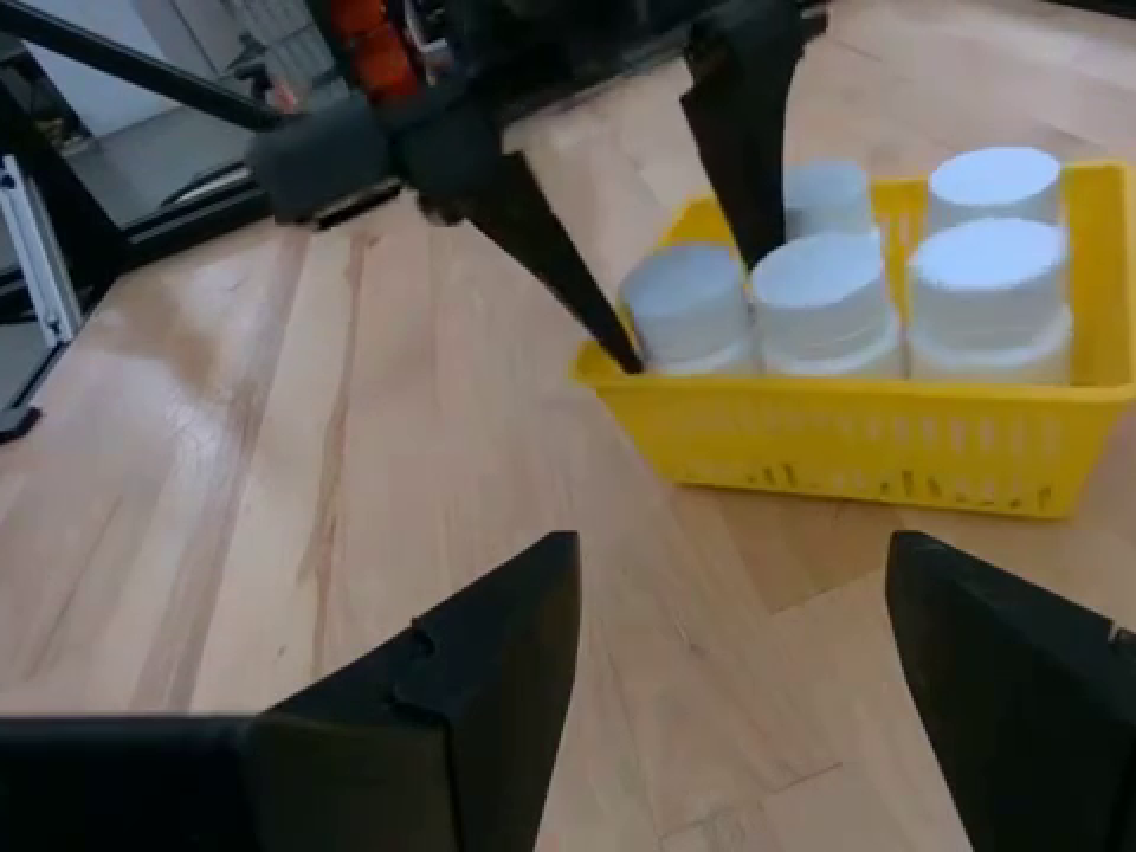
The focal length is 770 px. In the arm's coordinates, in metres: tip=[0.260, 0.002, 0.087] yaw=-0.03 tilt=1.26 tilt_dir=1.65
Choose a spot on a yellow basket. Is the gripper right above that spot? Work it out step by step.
Yellow basket: pixel (891, 439)
Spot straight below the gripper: (838, 845)
Error right in the image ≈ 0.035 m
Error up in the image ≈ 0.087 m
Image right, in the arm's axes = (cos(yaw), sin(yaw)) = (cos(-0.03), sin(-0.03)) = (1.000, -0.030)
Image up, in the arm's axes = (-sin(yaw), cos(yaw)) = (0.030, 1.000)
Move = error right * image right + error up * image up = 0.035 * (1.000, -0.030) + 0.087 * (0.030, 1.000) = (0.038, 0.086) m
Target = tip + move = (0.260, 0.002) + (0.038, 0.086) = (0.298, 0.088) m
Length of the move = sqrt(0.038^2 + 0.086^2) = 0.094 m
Lined up (within 0.02 m)? 0.094 >= 0.02, so no
